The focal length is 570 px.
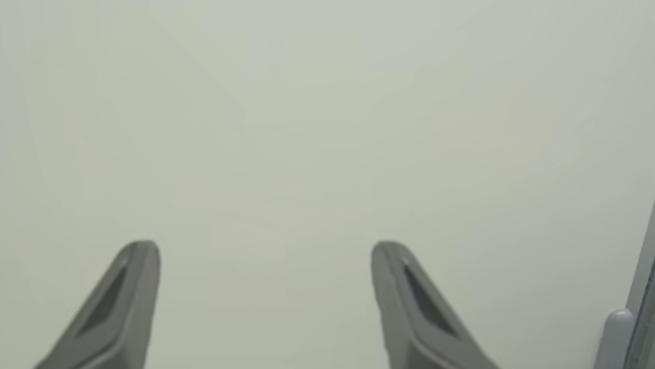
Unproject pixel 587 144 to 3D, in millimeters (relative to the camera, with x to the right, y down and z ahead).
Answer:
(340, -52, 767)

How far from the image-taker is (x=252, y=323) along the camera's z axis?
758mm

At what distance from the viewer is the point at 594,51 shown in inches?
28.86

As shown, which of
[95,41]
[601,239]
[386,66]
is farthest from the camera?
[601,239]

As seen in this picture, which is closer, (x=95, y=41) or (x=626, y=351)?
(x=95, y=41)

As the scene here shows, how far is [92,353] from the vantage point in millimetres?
74

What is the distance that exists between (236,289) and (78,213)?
8.82 inches

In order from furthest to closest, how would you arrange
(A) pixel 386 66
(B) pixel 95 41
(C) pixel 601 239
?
(C) pixel 601 239
(A) pixel 386 66
(B) pixel 95 41

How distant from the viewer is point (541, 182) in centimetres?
77.2

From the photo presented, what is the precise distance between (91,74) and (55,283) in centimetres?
27.4

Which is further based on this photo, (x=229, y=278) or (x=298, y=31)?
(x=229, y=278)

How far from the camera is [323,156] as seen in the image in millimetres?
711

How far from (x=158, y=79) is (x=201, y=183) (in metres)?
0.134

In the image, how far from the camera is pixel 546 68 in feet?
2.389

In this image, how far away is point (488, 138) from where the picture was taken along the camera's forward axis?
742mm

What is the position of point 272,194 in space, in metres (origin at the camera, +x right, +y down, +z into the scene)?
(-0.069, 0.014, 0.713)

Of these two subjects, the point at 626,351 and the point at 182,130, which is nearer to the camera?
the point at 182,130

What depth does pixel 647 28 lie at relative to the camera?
28.95 inches

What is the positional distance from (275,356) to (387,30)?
1.506 ft

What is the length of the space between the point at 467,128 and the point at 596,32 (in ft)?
0.634

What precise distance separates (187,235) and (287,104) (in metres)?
0.209

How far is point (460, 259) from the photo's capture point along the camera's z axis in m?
0.784

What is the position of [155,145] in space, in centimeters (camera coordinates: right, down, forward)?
(-20.8, -4.7, 67.2)
